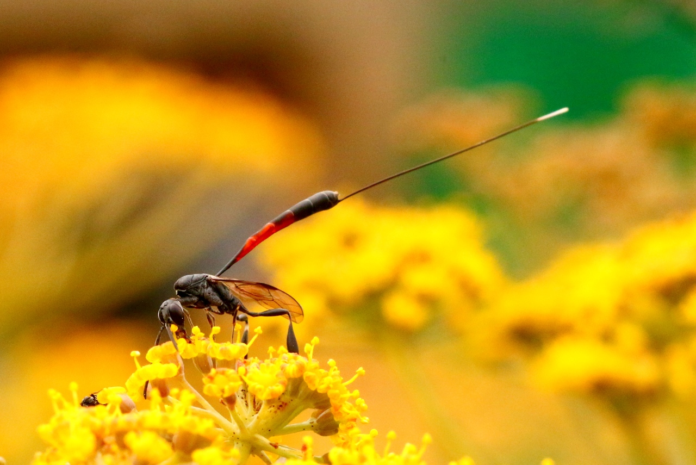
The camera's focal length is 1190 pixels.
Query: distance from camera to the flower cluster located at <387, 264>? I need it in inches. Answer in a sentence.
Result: From where the picture was taken, the flower cluster located at <387, 264> is about 4.3 in away.
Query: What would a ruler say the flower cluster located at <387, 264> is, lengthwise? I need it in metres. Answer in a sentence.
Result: Physically, the flower cluster located at <387, 264> is about 0.023 m in length.
